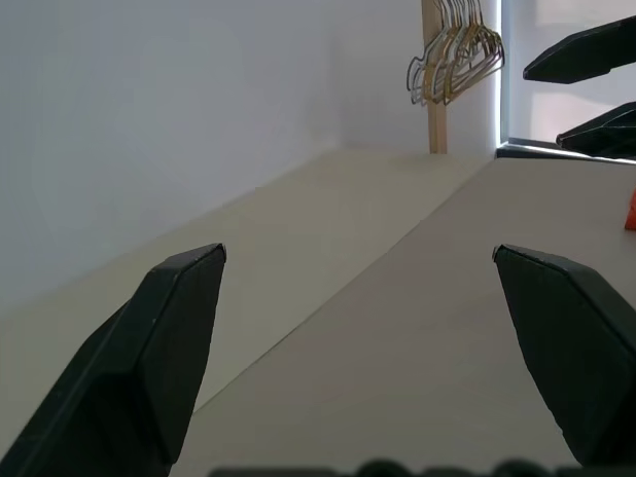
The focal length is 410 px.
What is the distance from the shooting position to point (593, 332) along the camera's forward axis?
6.8cm

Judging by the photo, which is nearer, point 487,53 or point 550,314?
point 550,314

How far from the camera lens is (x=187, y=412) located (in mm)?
77

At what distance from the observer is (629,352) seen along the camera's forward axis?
0.061 metres

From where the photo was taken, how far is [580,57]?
0.803 feet

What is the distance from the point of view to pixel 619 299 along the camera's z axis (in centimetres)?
7.0

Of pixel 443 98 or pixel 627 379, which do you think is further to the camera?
pixel 443 98

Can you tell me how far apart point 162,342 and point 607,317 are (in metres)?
0.073

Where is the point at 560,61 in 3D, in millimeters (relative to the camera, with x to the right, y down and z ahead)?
(152, -112, 250)

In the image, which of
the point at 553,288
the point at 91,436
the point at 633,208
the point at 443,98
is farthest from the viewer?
the point at 443,98

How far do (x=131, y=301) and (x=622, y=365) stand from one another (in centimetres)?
8.1

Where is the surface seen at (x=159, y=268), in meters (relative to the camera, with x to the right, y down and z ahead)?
(-0.031, 0.006, 0.080)

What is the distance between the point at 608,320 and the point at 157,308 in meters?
0.075

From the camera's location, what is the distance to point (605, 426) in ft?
0.214

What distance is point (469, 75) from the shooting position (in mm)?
844

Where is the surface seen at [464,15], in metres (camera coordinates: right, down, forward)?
(0.297, -0.452, 0.808)

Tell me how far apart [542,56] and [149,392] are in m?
0.294

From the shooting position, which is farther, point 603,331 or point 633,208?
point 633,208

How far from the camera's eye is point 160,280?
0.075m

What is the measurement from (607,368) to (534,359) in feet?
0.078

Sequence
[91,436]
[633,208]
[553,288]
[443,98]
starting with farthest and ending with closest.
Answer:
[443,98], [633,208], [553,288], [91,436]

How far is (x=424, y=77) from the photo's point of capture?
2.558 ft
